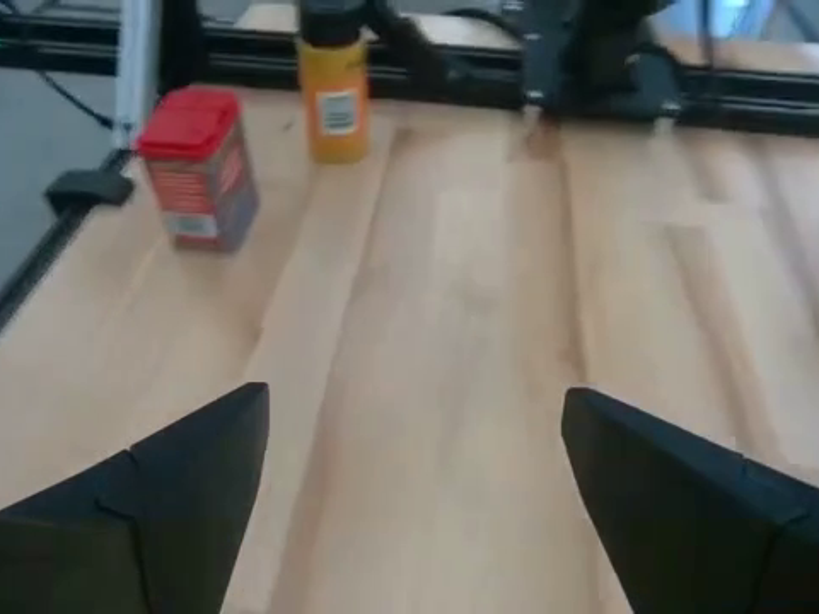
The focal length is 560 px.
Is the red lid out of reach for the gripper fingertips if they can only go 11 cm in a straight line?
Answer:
Yes
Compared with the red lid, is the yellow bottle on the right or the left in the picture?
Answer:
Right
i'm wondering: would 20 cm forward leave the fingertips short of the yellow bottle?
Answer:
Yes
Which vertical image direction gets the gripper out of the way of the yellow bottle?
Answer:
Down
